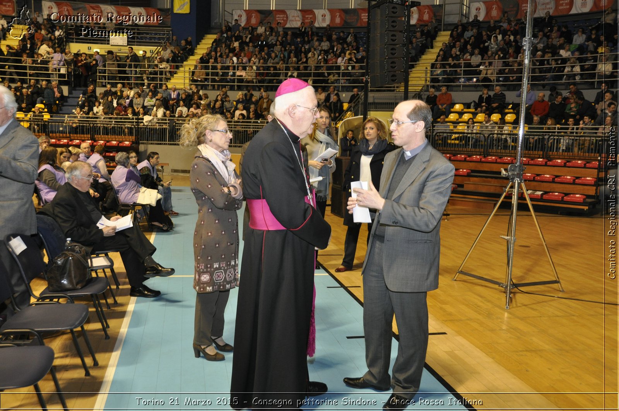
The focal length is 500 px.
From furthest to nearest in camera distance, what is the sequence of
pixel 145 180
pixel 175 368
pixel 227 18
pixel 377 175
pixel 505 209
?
pixel 227 18
pixel 505 209
pixel 145 180
pixel 377 175
pixel 175 368

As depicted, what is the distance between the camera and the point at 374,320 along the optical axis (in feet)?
9.71

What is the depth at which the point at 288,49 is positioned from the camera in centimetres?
1967

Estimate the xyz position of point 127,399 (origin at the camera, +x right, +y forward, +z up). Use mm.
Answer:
(-1043, 2836, -1115)

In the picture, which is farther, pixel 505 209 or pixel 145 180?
pixel 505 209

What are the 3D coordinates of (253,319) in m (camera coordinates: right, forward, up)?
(-0.29, 2.58, -0.59)

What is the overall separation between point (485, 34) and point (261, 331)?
17353 millimetres

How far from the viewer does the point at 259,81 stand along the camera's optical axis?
18641 mm

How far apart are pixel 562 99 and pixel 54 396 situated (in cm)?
1347

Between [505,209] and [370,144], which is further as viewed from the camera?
[505,209]

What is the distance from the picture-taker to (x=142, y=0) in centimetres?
2392

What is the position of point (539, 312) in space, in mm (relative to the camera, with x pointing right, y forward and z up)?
(2141, 4617, -996)

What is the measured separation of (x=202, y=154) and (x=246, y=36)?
19106mm

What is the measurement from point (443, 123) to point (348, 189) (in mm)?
8905

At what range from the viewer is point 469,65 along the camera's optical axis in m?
16.4

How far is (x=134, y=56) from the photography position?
19203 millimetres

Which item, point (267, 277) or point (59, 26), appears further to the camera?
point (59, 26)

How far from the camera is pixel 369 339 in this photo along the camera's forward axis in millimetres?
2998

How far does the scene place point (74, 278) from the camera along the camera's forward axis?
342 cm

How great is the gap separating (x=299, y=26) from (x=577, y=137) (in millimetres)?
14537

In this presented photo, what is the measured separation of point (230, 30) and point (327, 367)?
67.5 ft

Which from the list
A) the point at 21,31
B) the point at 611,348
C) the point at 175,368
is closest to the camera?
the point at 175,368

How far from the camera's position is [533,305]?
482 centimetres
